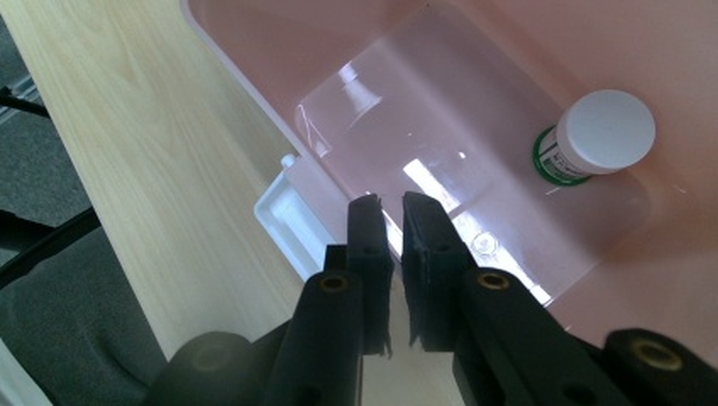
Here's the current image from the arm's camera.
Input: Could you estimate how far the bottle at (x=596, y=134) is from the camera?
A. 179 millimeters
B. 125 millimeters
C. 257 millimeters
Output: A
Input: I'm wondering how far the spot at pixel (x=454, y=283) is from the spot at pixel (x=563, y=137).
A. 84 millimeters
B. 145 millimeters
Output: B
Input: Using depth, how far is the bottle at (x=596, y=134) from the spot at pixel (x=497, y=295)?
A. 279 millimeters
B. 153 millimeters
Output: B
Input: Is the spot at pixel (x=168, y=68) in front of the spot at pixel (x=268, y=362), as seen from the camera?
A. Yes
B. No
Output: B
